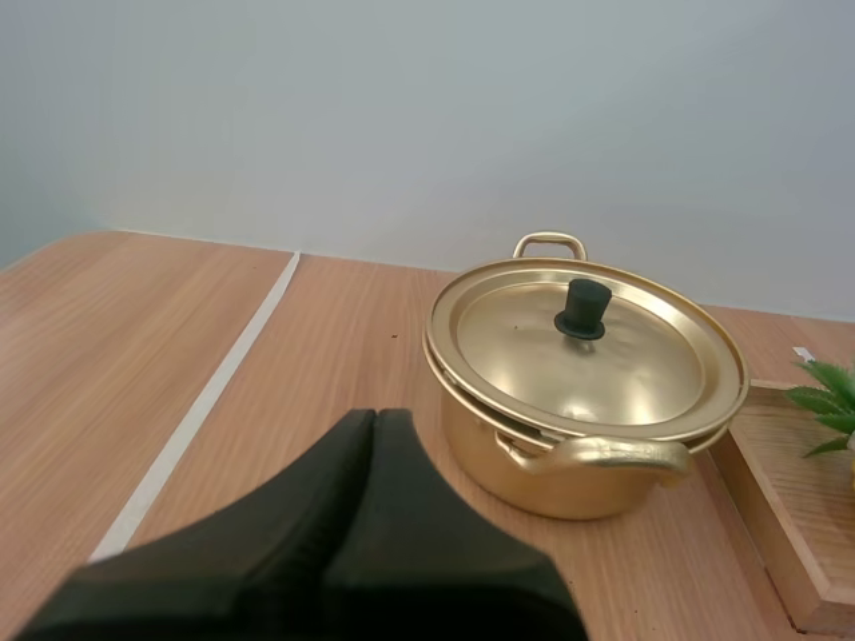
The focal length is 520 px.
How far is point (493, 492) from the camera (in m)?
0.274
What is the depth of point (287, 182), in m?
0.465
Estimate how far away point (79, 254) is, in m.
0.455
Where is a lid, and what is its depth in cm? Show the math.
Position in the image: (580, 347)
Opposite edges: (454, 280), (721, 425)
Size in the image = √((721 − 454)² + (425 − 280)²) = 304 px
Real size ≈ 16.6 cm
Depth = focal length × real size / size in the image = 520 × 16.6 / 304 = 28.4 cm
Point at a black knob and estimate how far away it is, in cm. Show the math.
Position in the image: (580, 321)
Opposite edges: (576, 336), (594, 282)
Size in the image = √((594 − 576)² + (336 − 282)²) = 57 px
Real size ≈ 3.1 cm
Depth = focal length × real size / size in the image = 520 × 3.1 / 57 = 28.3 cm
